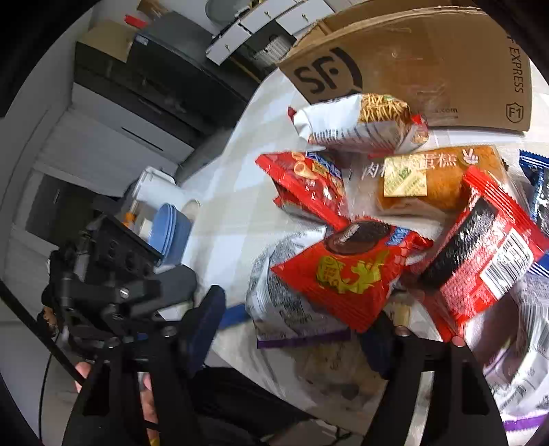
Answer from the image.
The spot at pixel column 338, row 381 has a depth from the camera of 13.0 centimetres.
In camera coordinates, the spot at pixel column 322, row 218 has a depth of 16.9 centimetres.
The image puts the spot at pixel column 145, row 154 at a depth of 284.6 centimetres.
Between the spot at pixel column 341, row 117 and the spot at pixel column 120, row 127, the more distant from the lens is the spot at pixel column 120, row 127.
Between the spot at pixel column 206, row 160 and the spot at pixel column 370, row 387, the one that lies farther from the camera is the spot at pixel column 206, row 160.
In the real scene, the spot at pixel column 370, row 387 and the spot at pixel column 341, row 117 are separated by 19.1 centimetres, point to point.
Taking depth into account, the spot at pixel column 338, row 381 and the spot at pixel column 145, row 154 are 394.7 centimetres apart.
